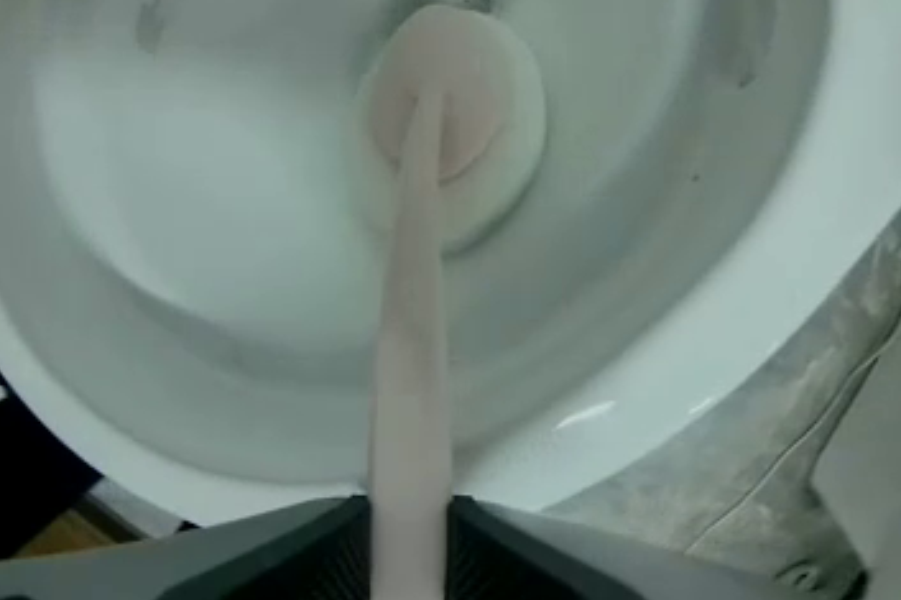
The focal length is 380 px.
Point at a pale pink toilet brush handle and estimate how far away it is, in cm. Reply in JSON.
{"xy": [409, 453], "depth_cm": 10.7}
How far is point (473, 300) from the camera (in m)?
0.174
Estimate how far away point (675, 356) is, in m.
0.088
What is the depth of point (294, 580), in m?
0.070
